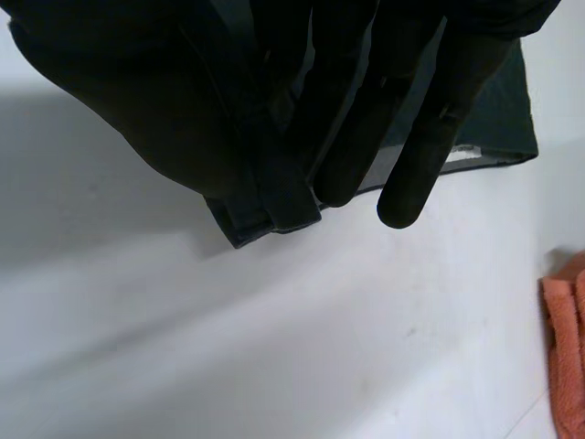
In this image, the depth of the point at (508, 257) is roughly 34.4 cm.
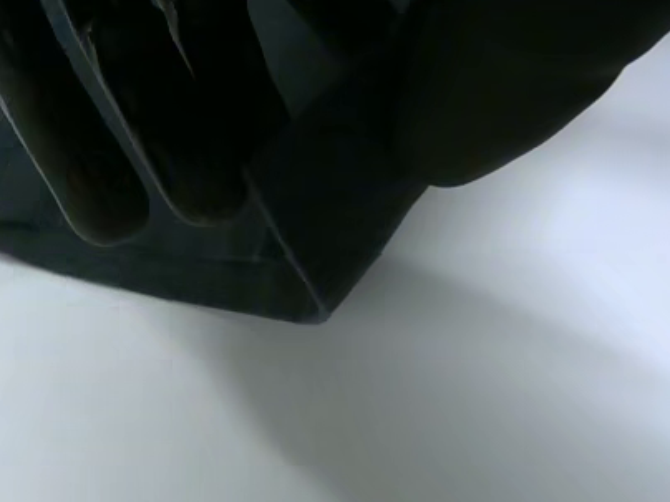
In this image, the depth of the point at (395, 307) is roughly 20.3 cm.
